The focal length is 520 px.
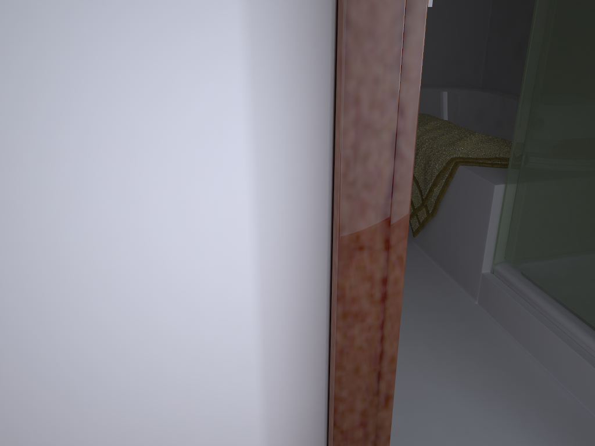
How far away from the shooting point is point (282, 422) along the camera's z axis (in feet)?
2.23

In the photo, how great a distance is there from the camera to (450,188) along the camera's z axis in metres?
1.96

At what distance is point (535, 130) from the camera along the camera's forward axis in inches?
61.1

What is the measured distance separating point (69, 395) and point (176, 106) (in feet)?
1.16

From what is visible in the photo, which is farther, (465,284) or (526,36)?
(526,36)

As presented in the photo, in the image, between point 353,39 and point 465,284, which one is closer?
point 353,39

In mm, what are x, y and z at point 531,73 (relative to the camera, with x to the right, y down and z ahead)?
(693, -443, 1524)

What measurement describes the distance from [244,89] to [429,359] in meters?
1.29

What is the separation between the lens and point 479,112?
10.3 feet

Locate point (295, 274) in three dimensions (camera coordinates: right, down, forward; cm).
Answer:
(0, 6, 60)

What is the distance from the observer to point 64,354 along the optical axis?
564 millimetres

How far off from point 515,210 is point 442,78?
6.38 feet

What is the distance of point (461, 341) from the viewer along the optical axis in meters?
1.66

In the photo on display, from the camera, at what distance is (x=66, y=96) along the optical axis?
1.52ft

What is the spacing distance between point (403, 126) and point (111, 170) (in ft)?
0.94

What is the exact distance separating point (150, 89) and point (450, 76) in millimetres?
3245

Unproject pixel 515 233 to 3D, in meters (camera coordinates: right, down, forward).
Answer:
(0.72, 0.03, 1.70)

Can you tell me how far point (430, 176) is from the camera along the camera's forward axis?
2.03 m

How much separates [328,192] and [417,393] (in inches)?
41.6

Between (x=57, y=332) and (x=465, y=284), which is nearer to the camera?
(x=57, y=332)

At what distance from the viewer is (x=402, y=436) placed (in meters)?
1.30

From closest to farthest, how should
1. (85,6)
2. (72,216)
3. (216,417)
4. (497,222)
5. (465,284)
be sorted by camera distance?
(85,6)
(72,216)
(216,417)
(497,222)
(465,284)

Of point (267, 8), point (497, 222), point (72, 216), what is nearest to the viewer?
point (267, 8)
